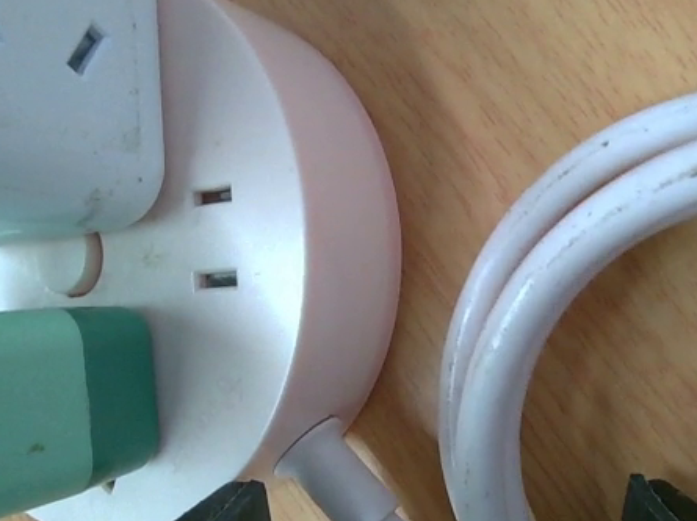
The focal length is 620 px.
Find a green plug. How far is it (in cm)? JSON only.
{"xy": [50, 398], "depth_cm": 8.5}
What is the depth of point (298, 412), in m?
0.094
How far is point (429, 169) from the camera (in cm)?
10.7
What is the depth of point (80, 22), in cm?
8.0
